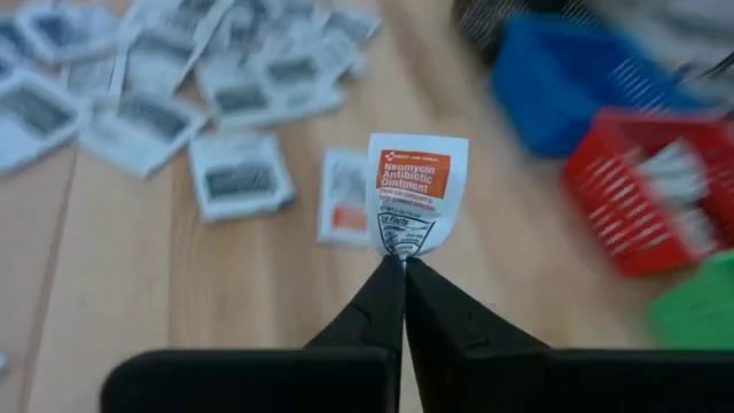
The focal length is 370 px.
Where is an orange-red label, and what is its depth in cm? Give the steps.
Location: (413, 172)
Opposite edges: (380, 166), (448, 178)
Apparent size = sqrt((448 - 380)^2 + (178 - 166)^2) = 69 px
Real size ≈ 2.0 cm
Depth = focal length * real size / apparent size = 370 * 2.0 / 69 = 10.7 cm
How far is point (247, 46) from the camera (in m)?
0.27
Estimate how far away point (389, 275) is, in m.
0.09
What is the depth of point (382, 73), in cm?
30.3
